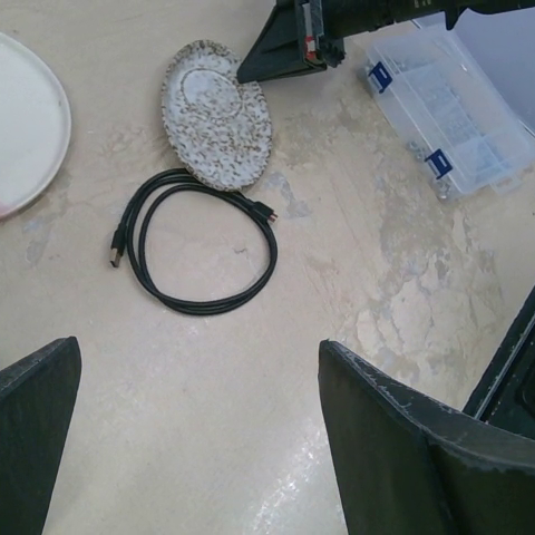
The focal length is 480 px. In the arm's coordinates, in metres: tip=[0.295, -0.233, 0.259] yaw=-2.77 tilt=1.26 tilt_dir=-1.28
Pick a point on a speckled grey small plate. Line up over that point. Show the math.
Speckled grey small plate: at (216, 119)
Spot straight below the gripper: (130, 425)
Offset right in the image ≈ 0.059 m
Offset up in the image ≈ 0.289 m
Image right, in the arm's axes = (cos(yaw), sin(yaw)) = (cos(-2.77), sin(-2.77)) = (-0.932, -0.363)
Image up, in the arm's axes = (-sin(yaw), cos(yaw)) = (0.363, -0.932)
Move = offset right × image right + offset up × image up = 0.059 × (-0.932, -0.363) + 0.289 × (0.363, -0.932) = (0.050, -0.291) m
Goal = tip + move = (0.295, -0.233) + (0.050, -0.291) = (0.345, -0.524) m
Length of the move = √(0.050² + (-0.291)²) = 0.295 m
Lined up already (within 0.02 m)? 0.295 ≥ 0.02, so no
